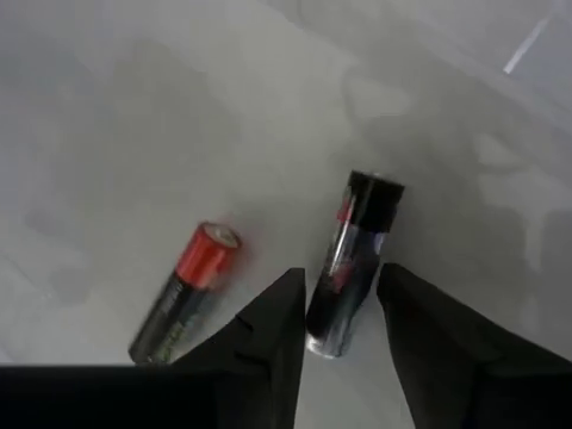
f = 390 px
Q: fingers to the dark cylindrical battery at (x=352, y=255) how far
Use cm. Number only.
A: 2.0
